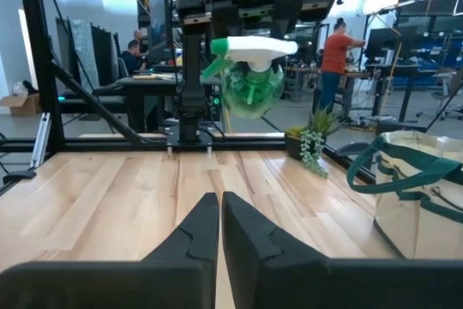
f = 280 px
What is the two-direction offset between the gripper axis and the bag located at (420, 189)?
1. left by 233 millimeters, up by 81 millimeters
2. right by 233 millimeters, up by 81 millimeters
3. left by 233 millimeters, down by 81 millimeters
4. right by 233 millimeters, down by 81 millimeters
4
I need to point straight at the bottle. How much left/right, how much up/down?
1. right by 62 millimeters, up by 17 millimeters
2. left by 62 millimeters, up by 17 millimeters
1
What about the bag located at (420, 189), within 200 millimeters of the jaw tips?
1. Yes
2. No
2
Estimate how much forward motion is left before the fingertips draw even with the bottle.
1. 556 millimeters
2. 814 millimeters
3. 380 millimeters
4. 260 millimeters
4
